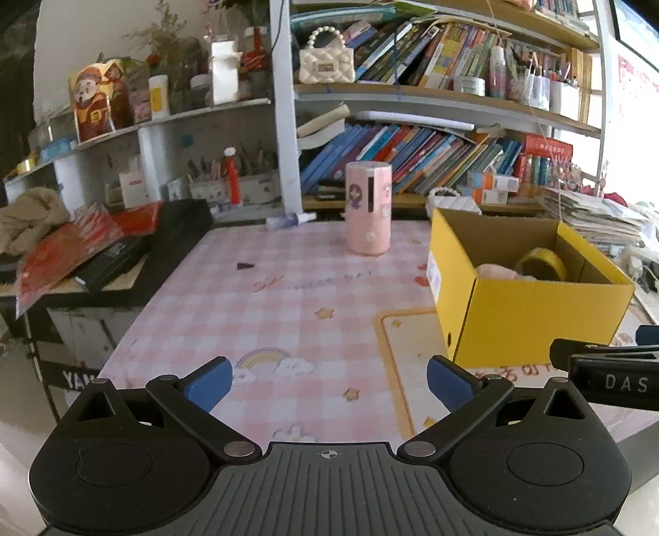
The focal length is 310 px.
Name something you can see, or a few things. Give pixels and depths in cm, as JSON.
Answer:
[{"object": "pink checked table", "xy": [255, 313], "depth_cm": 42.2}, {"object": "pink cylinder", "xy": [368, 206], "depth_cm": 51.4}]

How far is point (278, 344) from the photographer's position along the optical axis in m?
0.367

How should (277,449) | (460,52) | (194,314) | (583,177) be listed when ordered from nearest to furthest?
(277,449), (194,314), (460,52), (583,177)

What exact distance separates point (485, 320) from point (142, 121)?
915 millimetres

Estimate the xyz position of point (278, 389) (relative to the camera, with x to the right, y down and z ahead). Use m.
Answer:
(-0.056, 0.109, 0.307)

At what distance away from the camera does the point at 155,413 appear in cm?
7.9

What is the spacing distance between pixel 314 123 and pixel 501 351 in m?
0.628

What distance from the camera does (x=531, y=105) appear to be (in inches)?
22.26

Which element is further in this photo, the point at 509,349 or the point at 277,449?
the point at 509,349

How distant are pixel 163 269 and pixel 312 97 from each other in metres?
0.556

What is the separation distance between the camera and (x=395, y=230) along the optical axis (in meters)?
0.670

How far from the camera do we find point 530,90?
542 mm

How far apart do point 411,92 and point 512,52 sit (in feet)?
1.136

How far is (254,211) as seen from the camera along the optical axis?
2.674ft

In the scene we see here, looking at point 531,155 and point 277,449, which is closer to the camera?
point 277,449

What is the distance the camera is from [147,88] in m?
0.610

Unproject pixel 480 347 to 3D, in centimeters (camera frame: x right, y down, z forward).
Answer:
(16.0, 6.7, 29.9)

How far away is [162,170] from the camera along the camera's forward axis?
0.787 metres
